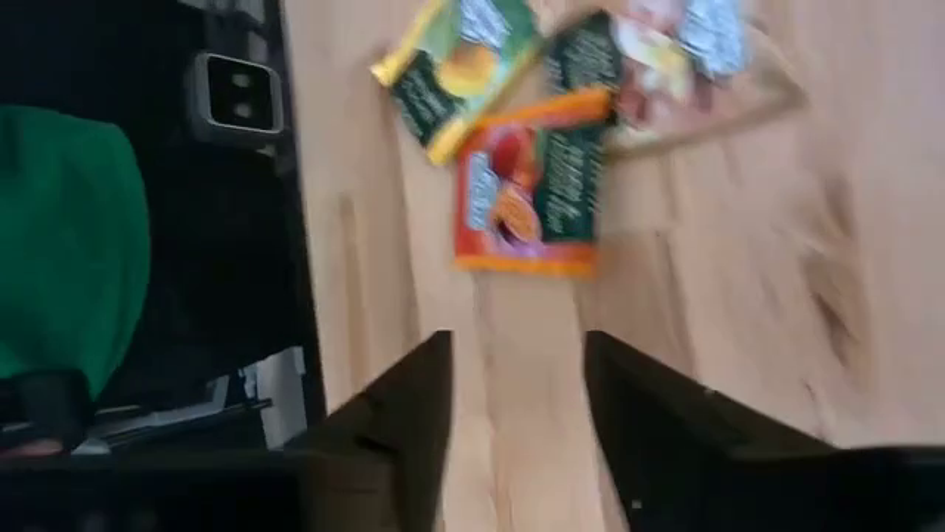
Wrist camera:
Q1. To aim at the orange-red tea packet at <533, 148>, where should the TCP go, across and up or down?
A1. 0.9 cm to the right, 3.4 cm up.

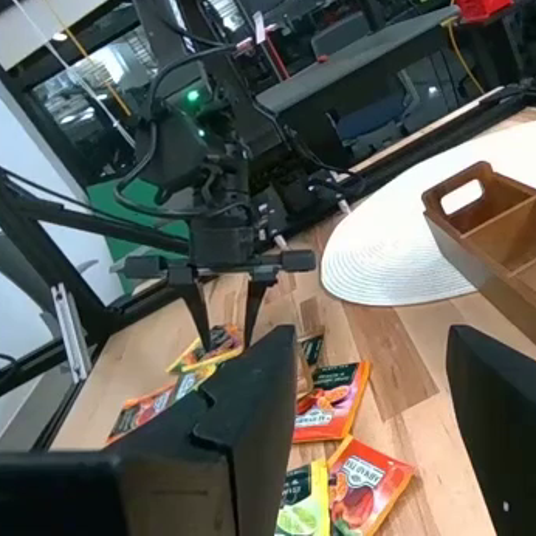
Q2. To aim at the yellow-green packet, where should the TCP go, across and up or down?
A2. 2.9 cm to the left, 19.0 cm down.

